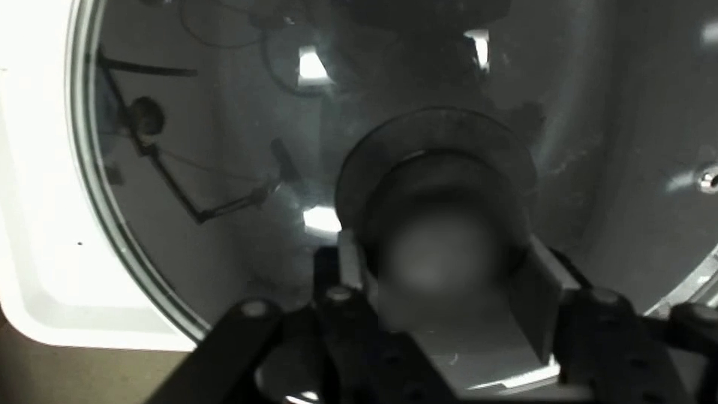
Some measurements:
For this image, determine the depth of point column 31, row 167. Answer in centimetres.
32.1

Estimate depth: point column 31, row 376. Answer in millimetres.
1450

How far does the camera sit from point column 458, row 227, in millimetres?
153

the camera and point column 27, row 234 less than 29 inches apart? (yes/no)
yes

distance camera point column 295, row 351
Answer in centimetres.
11.5

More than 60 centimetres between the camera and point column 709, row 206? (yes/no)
no

